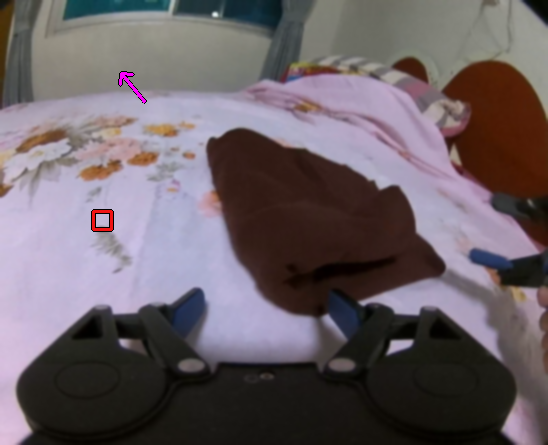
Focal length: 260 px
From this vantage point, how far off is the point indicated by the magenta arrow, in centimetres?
Around 119.4 cm.

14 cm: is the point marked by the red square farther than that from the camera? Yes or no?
Yes.

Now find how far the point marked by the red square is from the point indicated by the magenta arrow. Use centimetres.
Around 159.6 cm.

